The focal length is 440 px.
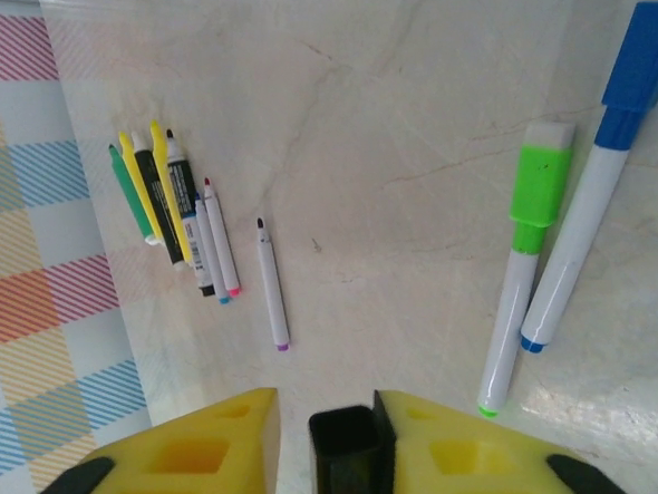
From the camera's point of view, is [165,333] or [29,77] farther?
[29,77]

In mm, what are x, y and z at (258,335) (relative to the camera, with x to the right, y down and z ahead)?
(-53, 65, 324)

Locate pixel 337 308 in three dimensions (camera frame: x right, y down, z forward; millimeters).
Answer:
(5, 34, 244)

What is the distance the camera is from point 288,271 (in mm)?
272

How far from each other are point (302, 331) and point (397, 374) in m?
0.077

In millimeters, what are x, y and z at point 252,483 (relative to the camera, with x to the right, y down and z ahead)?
(-11, 34, 62)

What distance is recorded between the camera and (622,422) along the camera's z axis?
0.144 meters

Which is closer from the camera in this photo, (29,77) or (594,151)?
(594,151)

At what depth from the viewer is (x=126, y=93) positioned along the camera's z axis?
40.3cm

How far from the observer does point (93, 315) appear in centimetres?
65.5

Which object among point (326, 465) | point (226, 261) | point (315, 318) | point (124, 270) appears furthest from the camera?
point (124, 270)

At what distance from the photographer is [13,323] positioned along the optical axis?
23.27 inches

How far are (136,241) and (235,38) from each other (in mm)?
314

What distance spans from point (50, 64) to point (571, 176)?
0.720 m

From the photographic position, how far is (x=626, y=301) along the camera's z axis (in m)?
0.135

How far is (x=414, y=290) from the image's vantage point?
0.198 m

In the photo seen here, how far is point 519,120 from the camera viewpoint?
14.5cm

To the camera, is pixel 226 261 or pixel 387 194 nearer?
pixel 387 194

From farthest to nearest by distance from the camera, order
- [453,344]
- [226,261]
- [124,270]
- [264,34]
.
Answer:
[124,270] > [226,261] > [264,34] > [453,344]

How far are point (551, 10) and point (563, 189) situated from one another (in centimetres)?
5.3

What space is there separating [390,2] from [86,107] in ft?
1.538

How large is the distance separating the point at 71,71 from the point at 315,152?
45.7cm

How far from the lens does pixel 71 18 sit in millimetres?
471
